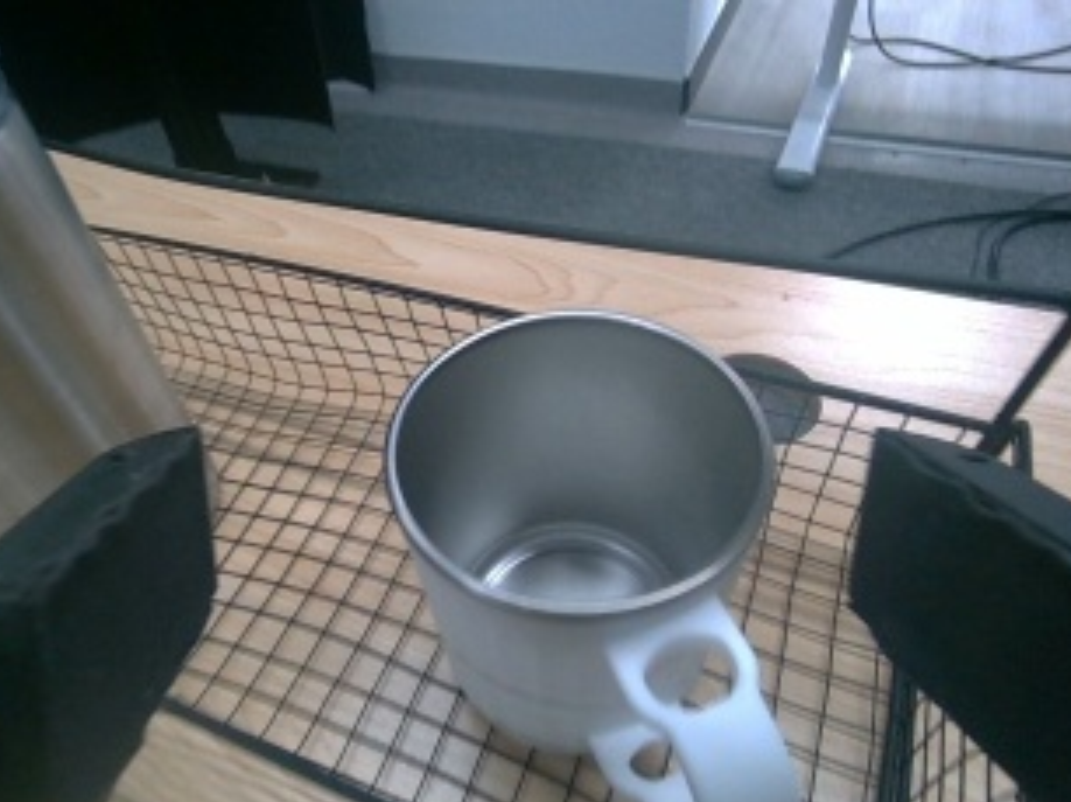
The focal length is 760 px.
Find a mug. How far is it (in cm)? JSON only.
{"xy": [582, 453], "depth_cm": 23.2}
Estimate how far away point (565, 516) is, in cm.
25.4
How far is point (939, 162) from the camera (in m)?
1.47
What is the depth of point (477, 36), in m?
1.72
